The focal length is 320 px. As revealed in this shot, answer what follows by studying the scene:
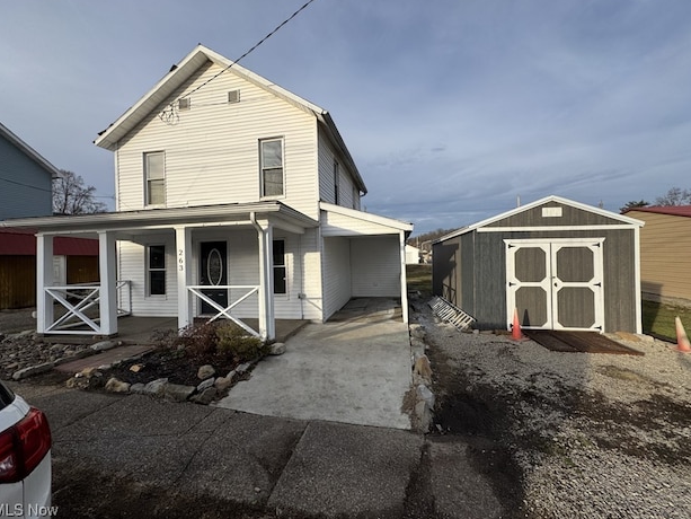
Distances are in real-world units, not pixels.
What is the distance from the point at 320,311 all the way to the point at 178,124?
672 cm

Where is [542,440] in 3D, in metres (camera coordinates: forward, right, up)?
(3.29, 2.03, -1.86)

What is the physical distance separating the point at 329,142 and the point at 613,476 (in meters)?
9.17

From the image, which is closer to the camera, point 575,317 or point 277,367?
point 277,367

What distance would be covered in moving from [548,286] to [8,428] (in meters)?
9.08

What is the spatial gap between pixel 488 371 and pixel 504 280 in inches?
136

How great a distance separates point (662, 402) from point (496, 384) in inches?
77.8

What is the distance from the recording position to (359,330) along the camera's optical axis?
7753 mm

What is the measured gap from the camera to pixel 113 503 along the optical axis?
246cm

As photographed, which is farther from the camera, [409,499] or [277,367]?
[277,367]

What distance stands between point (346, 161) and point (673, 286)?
560 inches

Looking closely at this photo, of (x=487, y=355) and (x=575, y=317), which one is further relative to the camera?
(x=575, y=317)

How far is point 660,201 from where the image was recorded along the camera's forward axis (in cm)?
3589

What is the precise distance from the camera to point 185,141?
910cm

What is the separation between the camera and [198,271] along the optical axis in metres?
9.30

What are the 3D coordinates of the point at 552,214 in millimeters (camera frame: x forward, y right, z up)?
(7702, 5067, 1091)

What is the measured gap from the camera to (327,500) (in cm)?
245

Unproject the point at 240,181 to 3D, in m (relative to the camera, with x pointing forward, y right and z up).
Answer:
(8.84, -2.90, 2.18)

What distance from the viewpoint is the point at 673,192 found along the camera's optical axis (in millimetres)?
36314

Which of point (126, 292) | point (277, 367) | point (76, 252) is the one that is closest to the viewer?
point (277, 367)

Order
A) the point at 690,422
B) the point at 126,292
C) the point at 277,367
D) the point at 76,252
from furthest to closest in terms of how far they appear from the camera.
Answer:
the point at 76,252, the point at 126,292, the point at 277,367, the point at 690,422

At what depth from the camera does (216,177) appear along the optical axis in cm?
897

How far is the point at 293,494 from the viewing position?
2509 mm
